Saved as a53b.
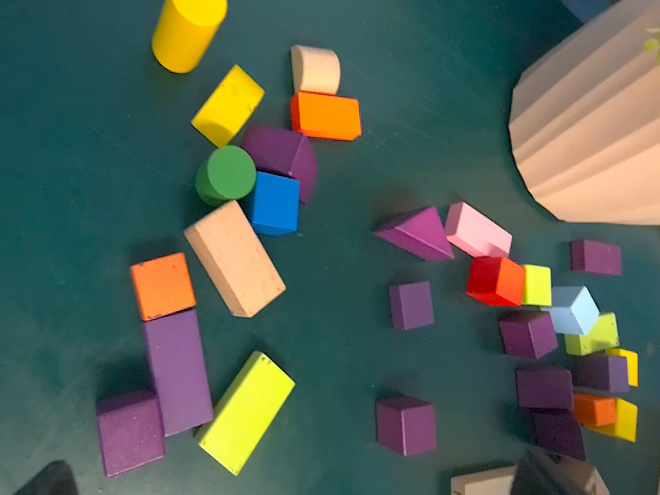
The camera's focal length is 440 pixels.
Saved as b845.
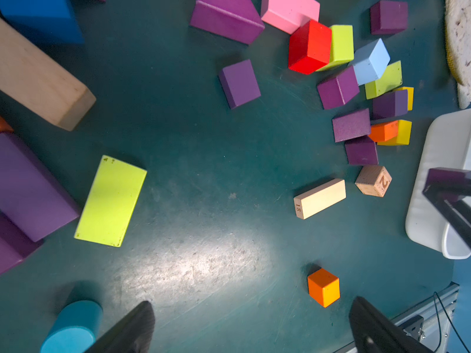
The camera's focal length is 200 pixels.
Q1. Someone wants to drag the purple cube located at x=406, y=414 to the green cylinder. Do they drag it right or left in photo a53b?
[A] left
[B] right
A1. [A]

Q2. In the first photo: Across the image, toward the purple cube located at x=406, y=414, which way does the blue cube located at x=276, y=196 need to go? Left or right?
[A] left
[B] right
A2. [B]

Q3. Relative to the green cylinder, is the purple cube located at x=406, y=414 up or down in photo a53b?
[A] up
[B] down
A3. [B]

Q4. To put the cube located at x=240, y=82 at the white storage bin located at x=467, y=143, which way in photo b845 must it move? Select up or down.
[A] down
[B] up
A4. [A]

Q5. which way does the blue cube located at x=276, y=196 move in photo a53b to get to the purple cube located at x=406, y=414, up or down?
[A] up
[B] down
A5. [B]

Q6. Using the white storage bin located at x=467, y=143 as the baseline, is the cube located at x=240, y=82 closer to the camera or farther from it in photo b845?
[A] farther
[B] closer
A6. [B]

